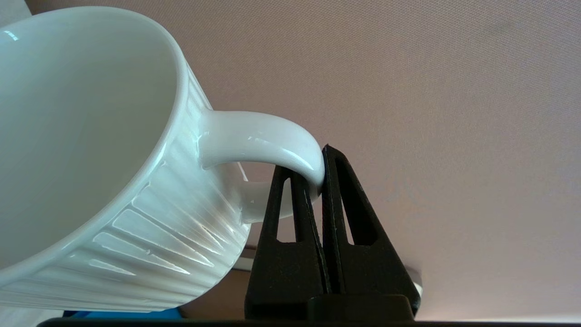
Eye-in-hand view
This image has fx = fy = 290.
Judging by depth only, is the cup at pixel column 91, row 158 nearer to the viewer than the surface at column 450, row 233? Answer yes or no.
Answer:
Yes
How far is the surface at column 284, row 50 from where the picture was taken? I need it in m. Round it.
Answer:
0.24 metres
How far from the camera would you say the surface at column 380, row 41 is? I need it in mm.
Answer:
214 millimetres
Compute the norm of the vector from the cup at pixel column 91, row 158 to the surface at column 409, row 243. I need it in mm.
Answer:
394 millimetres
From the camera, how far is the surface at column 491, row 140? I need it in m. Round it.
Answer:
0.26 metres
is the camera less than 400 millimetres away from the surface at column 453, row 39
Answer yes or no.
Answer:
Yes
